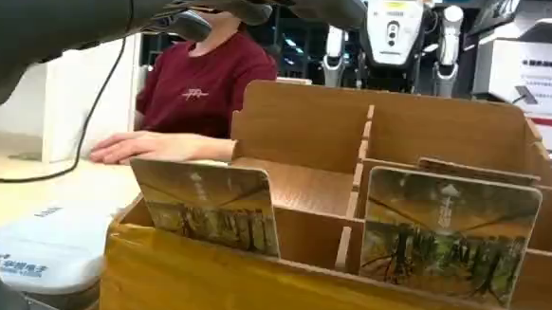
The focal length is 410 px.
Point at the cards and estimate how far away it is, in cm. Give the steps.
Position in the image: (444, 235)
Opposite edges: (364, 216), (525, 248)
Span in the image = √((525 - 364)² + (248 - 216)²) = 164 px
True span ≈ 5.7 cm
Depth = focal length · true span / span in the image = 410 · 5.7 / 164 = 14.2 cm
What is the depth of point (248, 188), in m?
0.15
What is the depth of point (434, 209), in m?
0.15
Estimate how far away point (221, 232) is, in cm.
16.6
